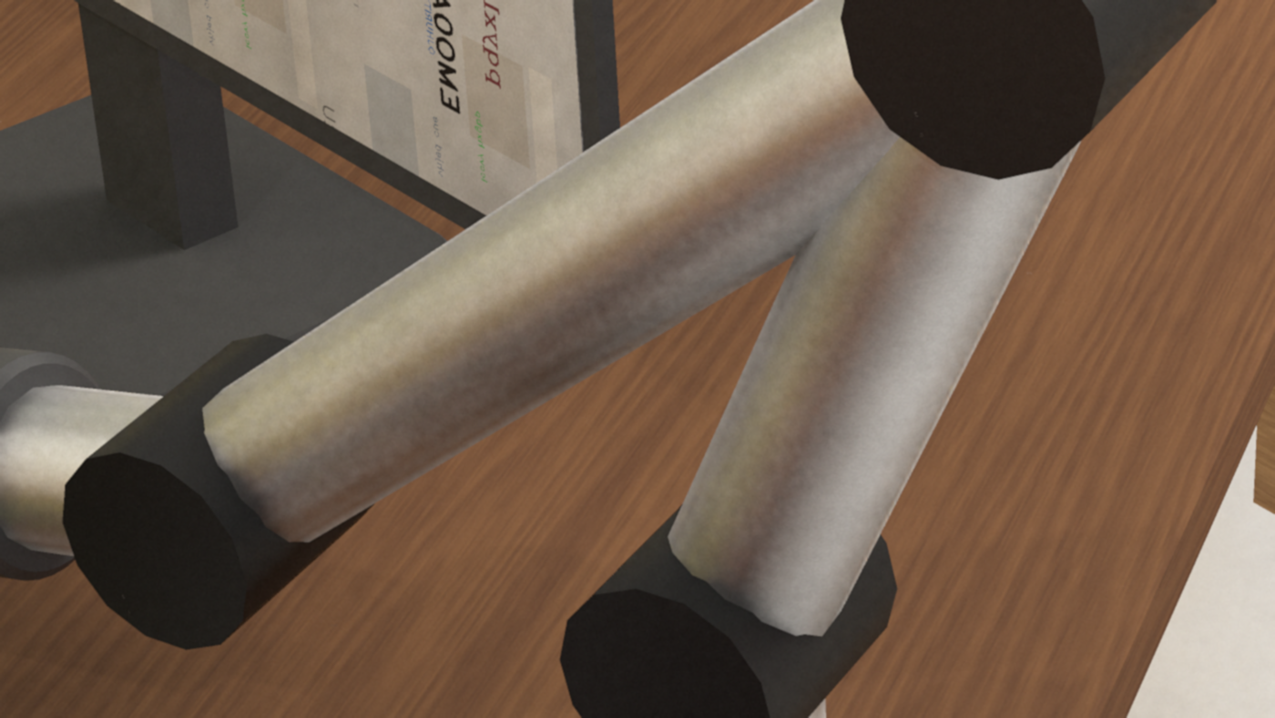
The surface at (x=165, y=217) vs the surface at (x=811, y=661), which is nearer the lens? surface at (x=811, y=661)
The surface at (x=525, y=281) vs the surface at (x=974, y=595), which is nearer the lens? surface at (x=525, y=281)
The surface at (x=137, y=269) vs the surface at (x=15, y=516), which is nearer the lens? surface at (x=15, y=516)
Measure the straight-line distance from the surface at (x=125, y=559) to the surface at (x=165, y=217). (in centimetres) 40.6
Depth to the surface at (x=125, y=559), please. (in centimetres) 101.1
